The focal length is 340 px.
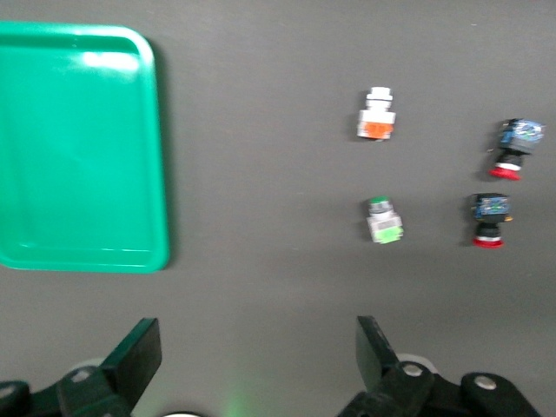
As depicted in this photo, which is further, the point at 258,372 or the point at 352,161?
the point at 258,372

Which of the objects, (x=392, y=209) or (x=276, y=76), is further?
(x=392, y=209)

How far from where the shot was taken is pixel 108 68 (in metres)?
0.441

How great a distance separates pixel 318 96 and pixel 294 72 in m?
0.045

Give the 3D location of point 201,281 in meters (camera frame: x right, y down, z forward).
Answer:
(-0.126, 0.110, 0.532)

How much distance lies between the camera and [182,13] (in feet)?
1.384

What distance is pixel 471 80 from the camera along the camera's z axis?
439 mm

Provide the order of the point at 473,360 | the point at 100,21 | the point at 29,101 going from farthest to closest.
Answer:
the point at 473,360 > the point at 29,101 > the point at 100,21

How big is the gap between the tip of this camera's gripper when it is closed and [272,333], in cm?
41.7

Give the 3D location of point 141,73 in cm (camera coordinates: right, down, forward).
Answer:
(-18.4, -18.4, 44.2)

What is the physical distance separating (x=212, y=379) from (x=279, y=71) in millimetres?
513

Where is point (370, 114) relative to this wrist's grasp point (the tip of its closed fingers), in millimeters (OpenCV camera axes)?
(125, -188, 265)

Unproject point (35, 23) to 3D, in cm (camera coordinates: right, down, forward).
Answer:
(-31.3, -24.1, 42.7)

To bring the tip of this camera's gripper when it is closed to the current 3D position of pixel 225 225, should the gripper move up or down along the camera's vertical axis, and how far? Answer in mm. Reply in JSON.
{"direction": "up", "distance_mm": 42}

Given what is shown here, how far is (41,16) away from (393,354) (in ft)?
1.805

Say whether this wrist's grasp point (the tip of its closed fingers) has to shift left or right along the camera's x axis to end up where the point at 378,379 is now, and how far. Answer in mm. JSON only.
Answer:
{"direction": "right", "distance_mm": 44}

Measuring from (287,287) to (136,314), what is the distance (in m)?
0.254

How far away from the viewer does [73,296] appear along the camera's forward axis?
544mm

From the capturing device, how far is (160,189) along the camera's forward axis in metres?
0.459

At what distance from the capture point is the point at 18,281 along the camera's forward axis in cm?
53.7

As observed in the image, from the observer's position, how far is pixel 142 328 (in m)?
0.138

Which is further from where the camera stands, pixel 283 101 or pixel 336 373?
pixel 336 373

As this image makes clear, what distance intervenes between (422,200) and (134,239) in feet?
1.423

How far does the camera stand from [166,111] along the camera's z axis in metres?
0.457

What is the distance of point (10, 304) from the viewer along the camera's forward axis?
1.804ft

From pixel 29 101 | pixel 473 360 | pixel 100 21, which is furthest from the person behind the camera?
pixel 473 360

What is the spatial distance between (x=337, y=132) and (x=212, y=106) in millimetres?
174
